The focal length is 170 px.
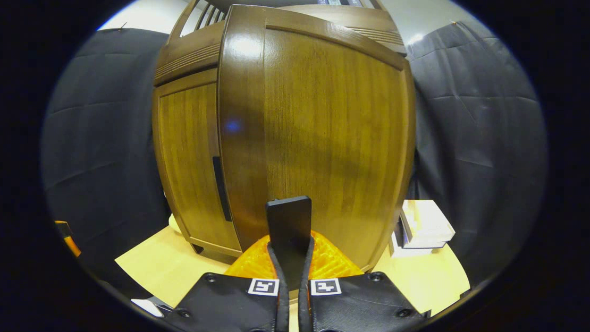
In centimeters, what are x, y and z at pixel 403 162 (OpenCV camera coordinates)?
(9.9, -0.3, 13.3)

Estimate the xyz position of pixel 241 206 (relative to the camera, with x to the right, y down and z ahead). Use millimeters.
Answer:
(-36, 32, 108)

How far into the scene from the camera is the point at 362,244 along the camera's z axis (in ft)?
0.511

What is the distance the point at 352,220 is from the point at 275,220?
0.267ft

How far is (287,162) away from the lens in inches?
4.44

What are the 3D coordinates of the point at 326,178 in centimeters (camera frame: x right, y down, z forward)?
(2.3, 1.1, 12.4)

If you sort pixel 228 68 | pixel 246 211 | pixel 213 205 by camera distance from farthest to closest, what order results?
pixel 213 205 → pixel 246 211 → pixel 228 68

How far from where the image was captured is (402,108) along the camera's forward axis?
11.7cm

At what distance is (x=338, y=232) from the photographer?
0.143 m

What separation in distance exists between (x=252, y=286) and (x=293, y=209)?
0.182ft

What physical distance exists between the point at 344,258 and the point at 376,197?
75mm

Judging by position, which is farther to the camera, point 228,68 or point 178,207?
point 178,207

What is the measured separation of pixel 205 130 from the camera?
15.1 cm

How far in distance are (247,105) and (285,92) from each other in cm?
2.6

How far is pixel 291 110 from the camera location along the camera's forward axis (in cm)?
10.3

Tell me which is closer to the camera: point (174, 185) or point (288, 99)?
point (288, 99)

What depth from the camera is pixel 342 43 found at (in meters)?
0.091

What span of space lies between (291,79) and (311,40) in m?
0.041

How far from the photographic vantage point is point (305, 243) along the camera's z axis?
4.08 inches

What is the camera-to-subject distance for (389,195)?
0.465 ft

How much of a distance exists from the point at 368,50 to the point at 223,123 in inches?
4.87

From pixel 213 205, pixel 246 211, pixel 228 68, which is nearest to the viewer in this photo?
pixel 228 68

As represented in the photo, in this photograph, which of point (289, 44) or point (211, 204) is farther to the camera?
point (211, 204)
